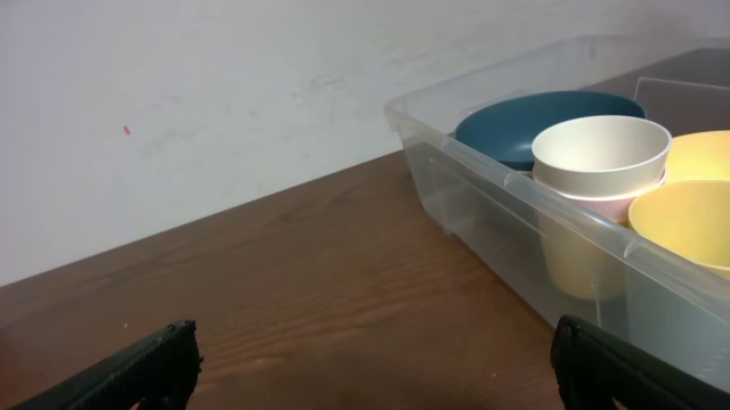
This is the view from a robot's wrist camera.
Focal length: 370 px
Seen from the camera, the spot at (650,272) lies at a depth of 141 mm.
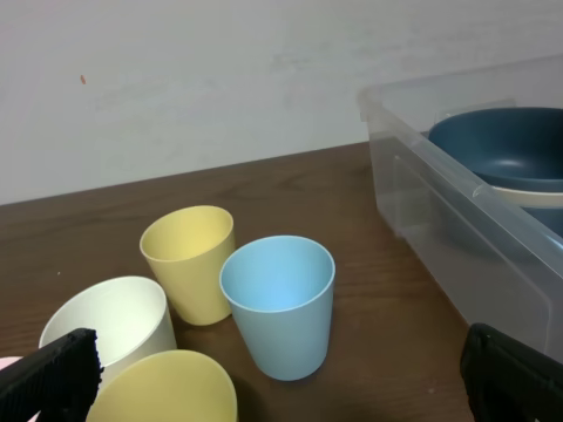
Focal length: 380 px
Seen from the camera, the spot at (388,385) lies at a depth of 262 mm.
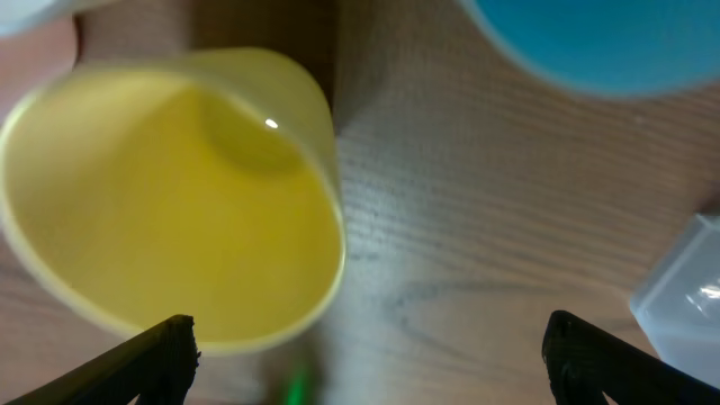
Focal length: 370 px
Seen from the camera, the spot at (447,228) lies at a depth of 184 mm.
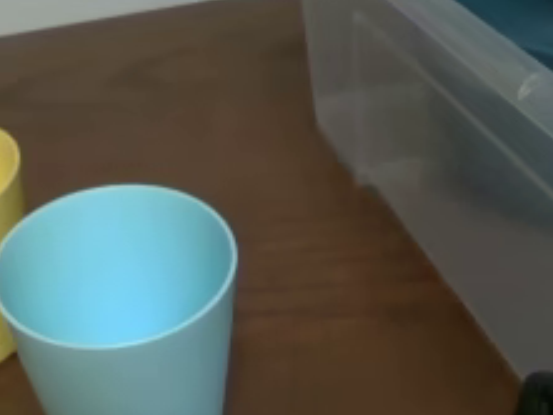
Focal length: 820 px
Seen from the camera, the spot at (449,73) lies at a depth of 283 mm.
